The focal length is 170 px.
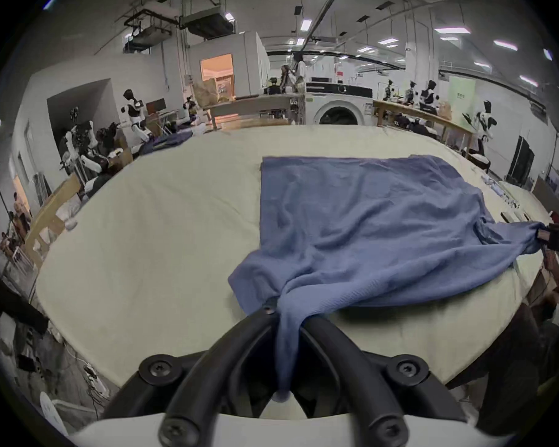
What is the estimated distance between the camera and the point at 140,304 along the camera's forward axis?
0.567 ft

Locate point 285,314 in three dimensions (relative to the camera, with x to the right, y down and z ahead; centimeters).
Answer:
(0.3, 5.2, 9.2)

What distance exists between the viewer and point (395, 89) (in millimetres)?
3953

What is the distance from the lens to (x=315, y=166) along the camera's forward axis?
400 mm

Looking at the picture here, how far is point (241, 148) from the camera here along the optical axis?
0.588 metres

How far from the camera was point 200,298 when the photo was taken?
0.616 feet

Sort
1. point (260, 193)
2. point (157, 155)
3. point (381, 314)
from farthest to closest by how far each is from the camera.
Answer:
1. point (157, 155)
2. point (260, 193)
3. point (381, 314)

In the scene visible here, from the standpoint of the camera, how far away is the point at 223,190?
0.365m

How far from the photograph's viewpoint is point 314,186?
336 mm

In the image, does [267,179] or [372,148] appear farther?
[372,148]

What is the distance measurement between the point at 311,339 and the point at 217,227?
0.244 meters

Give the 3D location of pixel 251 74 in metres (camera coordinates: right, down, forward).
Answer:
(-0.932, -4.819, 4.266)

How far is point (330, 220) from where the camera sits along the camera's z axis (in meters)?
0.262

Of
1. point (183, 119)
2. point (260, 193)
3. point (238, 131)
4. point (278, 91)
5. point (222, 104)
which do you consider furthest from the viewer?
point (183, 119)

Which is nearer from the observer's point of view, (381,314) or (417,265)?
(417,265)

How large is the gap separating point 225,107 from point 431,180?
1519 millimetres

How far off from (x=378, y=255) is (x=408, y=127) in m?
4.880

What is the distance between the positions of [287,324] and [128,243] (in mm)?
344

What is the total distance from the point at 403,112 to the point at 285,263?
174.7cm

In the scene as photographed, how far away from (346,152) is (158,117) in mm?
4750

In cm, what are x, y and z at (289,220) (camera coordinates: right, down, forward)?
(1.5, -0.4, 26.2)

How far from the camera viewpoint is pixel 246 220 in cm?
28.9

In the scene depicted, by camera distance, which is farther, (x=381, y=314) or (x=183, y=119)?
(x=183, y=119)
